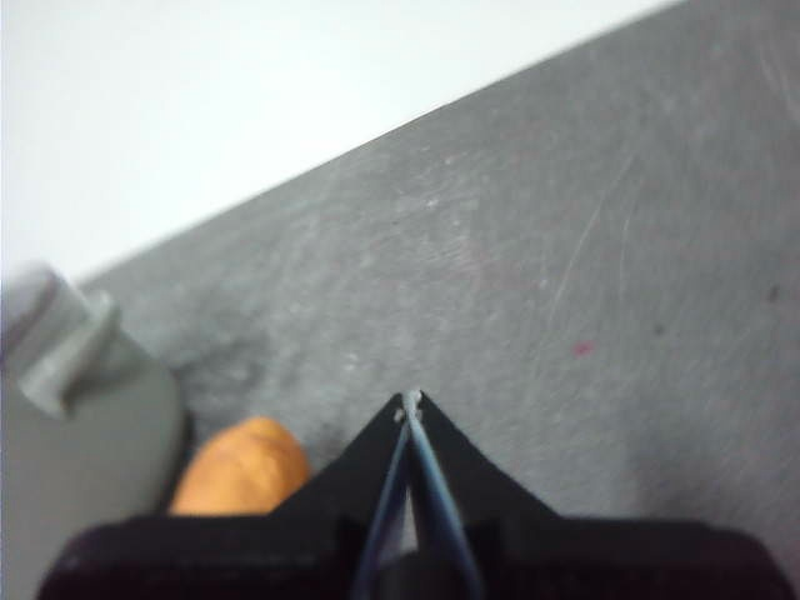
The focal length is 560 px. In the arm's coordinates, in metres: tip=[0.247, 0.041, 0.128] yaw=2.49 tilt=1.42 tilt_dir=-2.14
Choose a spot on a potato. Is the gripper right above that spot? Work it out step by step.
Potato: pixel (244, 469)
Where the gripper would land: below the image
Gap right in the image ≈ -0.121 m
Gap up in the image ≈ 0.084 m
Image right, in the arm's axes = (cos(yaw), sin(yaw)) = (cos(2.49), sin(2.49)) = (-0.795, 0.606)
Image up, in the arm's axes = (-sin(yaw), cos(yaw)) = (-0.606, -0.795)
Move = gap right · image right + gap up · image up = -0.121 · (-0.795, 0.606) + 0.084 · (-0.606, -0.795) = (0.045, -0.140) m
New position = tip + move = (0.247, 0.041) + (0.045, -0.140) = (0.292, -0.099) m
Distance to move = √(0.045² + (-0.140)²) = 0.147 m
Lined up (within 0.02 m)? 0.147 ≥ 0.02, so no
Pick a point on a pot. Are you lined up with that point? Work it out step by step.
Pot: pixel (75, 426)
Where the gripper would land: below the image
Gap right in the image ≈ -0.214 m
Gap up in the image ≈ 0.121 m
Image right, in the arm's axes = (cos(yaw), sin(yaw)) = (cos(2.49), sin(2.49)) = (-0.795, 0.606)
Image up, in the arm's axes = (-sin(yaw), cos(yaw)) = (-0.606, -0.795)
Move = gap right · image right + gap up · image up = -0.214 · (-0.795, 0.606) + 0.121 · (-0.606, -0.795) = (0.097, -0.226) m
New position = tip + move = (0.247, 0.041) + (0.097, -0.226) = (0.344, -0.185) m
Distance to move = √(0.097² + (-0.226)²) = 0.246 m
Lined up (within 0.02 m)? 0.246 ≥ 0.02, so no
